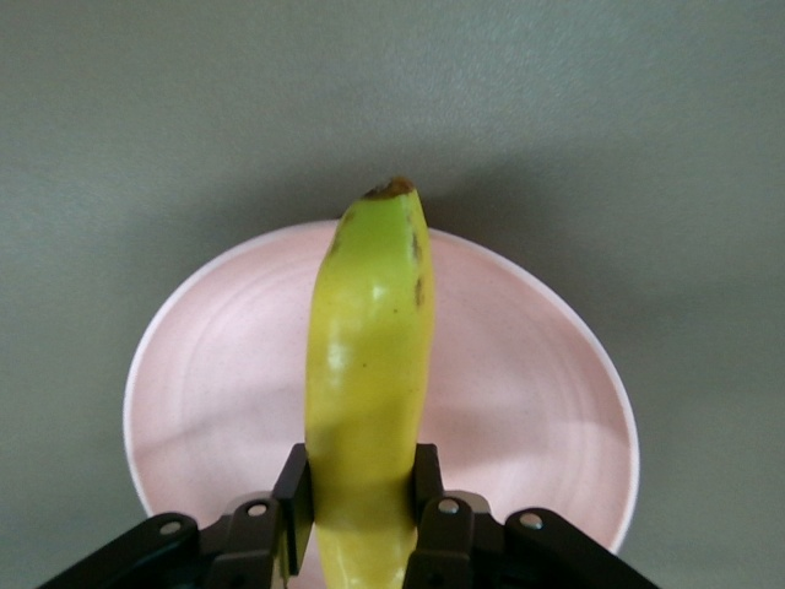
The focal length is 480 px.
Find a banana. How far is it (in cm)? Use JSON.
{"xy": [372, 306], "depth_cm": 13.1}
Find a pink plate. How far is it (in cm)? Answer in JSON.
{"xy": [530, 423], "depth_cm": 19.3}
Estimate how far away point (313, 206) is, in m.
0.182
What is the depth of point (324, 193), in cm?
18.0
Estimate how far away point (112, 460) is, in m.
0.229
